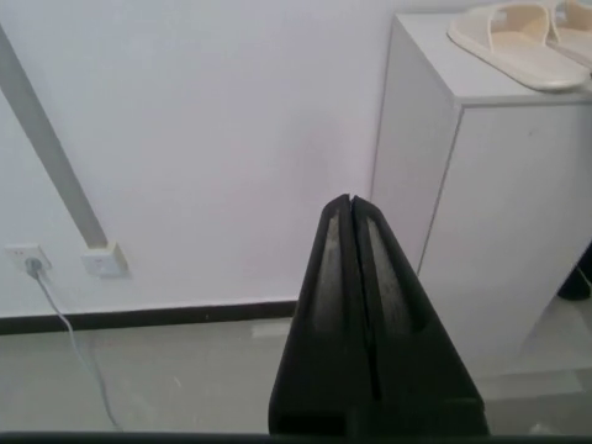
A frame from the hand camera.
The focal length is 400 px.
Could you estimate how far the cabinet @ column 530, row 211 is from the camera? Approximately 422 millimetres.
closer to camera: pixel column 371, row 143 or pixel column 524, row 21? Pixel column 524, row 21 is the nearer one.
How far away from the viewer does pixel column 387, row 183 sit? About 573 millimetres from the camera.
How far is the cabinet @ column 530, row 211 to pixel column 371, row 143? Looks like 271 millimetres.
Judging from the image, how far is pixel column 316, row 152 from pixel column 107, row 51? Straight line: 311 millimetres.
